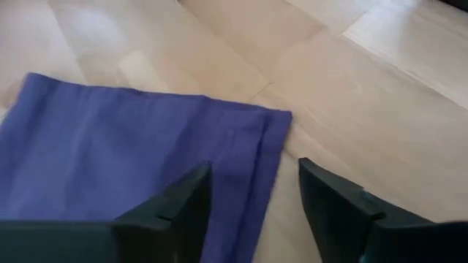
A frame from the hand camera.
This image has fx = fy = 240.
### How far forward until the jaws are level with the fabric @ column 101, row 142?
3.8 cm.

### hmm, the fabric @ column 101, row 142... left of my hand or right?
The answer is left.

